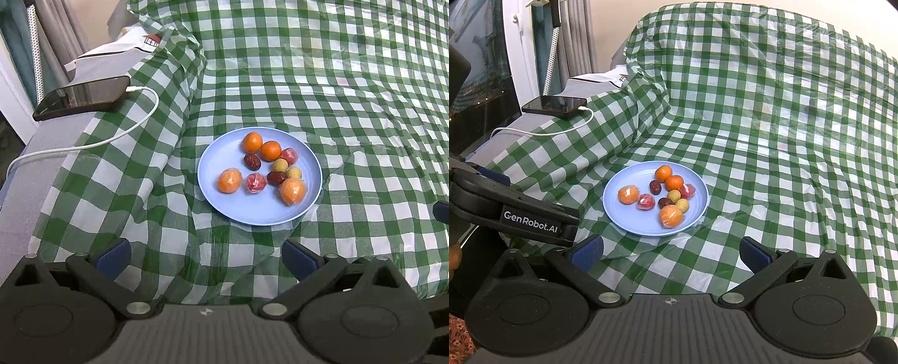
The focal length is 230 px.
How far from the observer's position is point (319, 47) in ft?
1.735

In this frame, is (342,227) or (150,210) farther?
(342,227)

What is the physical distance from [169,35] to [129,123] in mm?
213

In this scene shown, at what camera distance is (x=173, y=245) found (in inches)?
10.04

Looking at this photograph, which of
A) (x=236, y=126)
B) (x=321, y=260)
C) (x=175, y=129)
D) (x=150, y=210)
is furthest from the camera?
(x=236, y=126)

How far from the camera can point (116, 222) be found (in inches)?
8.39

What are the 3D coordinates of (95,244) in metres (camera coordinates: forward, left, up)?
(0.187, 0.120, -0.059)

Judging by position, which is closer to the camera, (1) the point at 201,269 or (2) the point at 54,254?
(2) the point at 54,254

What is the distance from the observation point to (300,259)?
11.4cm

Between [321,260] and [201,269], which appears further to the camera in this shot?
[201,269]

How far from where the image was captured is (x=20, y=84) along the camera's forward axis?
545 mm

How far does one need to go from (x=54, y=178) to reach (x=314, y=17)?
2.251 ft

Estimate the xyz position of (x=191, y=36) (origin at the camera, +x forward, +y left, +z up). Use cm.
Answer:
(52.0, 7.9, 38.3)

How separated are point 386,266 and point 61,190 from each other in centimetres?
26.9

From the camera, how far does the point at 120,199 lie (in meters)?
0.238

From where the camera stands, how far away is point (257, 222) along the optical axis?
315 mm

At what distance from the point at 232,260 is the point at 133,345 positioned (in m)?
0.257

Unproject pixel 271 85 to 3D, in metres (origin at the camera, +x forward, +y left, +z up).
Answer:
(0.539, -0.121, 0.240)

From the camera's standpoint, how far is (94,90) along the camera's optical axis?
287 millimetres

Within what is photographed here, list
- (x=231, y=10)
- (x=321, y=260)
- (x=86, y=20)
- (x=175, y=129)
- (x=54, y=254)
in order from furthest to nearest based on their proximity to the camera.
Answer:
(x=86, y=20) > (x=231, y=10) > (x=175, y=129) > (x=54, y=254) > (x=321, y=260)

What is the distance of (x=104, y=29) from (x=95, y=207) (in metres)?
0.890

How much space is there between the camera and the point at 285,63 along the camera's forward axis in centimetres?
55.8

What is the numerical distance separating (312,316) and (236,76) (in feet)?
1.987
